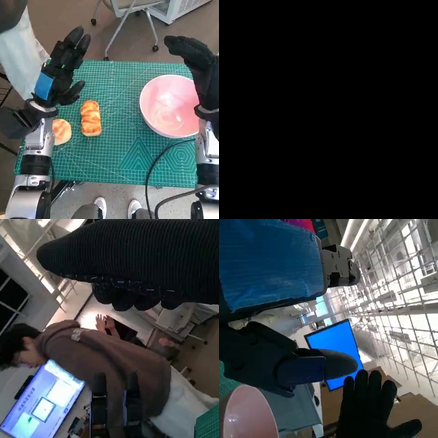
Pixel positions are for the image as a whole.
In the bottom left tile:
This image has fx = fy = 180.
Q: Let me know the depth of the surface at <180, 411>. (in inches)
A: Approximately 24.4 inches.
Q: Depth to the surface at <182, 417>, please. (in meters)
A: The depth is 0.615 meters.
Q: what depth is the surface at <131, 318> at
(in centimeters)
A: It's roughly 472.9 centimeters from the lens.
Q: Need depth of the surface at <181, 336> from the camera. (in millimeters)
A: 3815 millimeters, roughly.
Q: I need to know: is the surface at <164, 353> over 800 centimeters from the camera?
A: No.
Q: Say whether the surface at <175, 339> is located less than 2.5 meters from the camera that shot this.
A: No.
